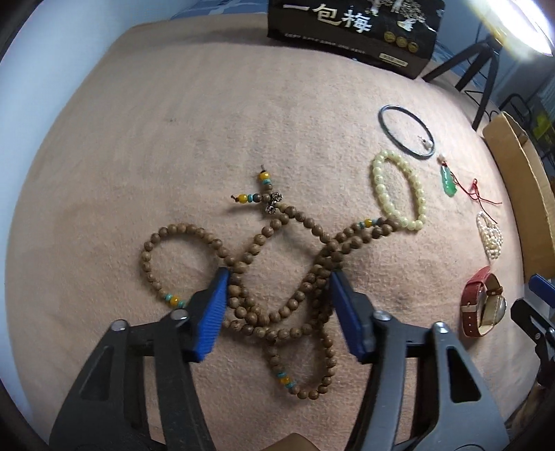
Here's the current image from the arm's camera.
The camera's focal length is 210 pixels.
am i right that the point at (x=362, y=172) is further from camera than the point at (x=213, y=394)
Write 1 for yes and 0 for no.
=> 1
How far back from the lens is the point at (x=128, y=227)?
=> 12.3 centimeters
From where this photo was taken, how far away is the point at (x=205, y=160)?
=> 14.2 centimeters
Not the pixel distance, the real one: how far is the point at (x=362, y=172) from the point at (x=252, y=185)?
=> 8.2 centimeters
